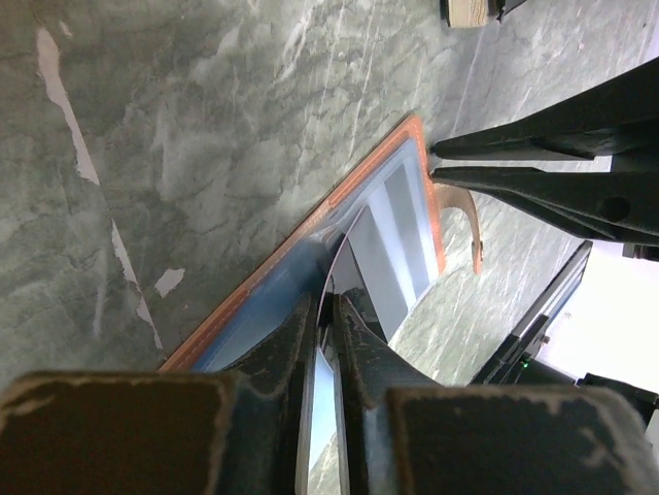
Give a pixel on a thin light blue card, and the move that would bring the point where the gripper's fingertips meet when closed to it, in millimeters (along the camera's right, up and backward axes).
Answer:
[322, 413], offset (-4, -58, -40)

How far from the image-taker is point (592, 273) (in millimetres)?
665

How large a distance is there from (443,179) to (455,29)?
64 millimetres

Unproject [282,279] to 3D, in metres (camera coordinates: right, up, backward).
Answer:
(-0.016, -0.011, -0.144)

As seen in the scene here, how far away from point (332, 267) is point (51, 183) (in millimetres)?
97

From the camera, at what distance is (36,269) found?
0.290ft

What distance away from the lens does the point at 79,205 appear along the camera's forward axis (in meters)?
0.090

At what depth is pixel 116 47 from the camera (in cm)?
8.5

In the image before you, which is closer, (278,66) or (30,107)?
(30,107)

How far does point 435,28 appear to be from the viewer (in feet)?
0.529

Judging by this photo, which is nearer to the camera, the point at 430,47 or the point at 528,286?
the point at 430,47

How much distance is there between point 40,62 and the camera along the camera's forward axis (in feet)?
0.253

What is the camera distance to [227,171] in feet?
0.378

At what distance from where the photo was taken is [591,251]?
2.138 feet

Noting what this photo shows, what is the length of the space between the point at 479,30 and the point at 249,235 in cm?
14.7

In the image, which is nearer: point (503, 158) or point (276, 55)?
point (276, 55)

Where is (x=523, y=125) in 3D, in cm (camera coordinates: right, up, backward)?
(7.5, 4.8, -15.3)

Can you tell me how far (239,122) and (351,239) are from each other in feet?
0.223
